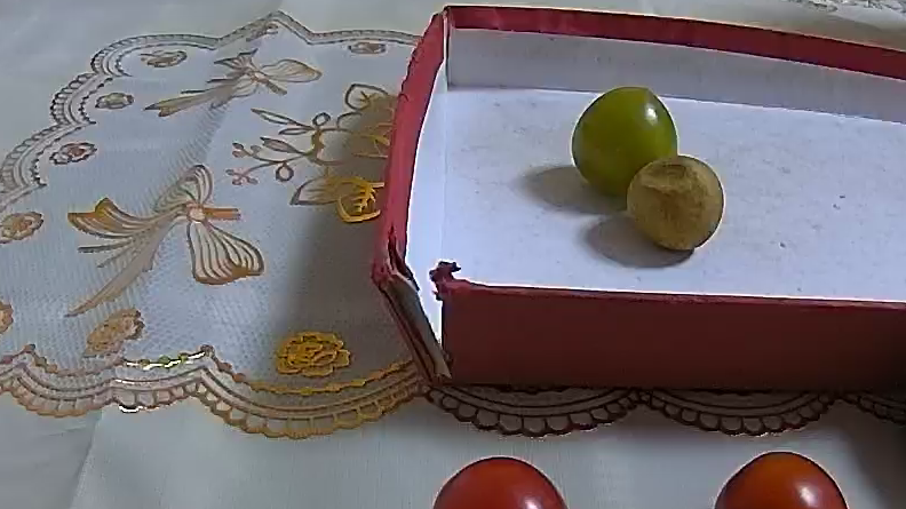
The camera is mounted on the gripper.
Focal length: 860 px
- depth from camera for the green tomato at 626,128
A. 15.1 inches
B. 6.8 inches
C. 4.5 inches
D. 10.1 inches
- D
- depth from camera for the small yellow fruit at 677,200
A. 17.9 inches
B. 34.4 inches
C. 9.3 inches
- C
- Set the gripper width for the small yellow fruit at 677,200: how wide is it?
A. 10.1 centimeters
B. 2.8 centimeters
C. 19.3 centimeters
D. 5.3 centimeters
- B
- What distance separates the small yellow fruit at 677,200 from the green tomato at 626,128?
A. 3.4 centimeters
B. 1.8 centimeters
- A
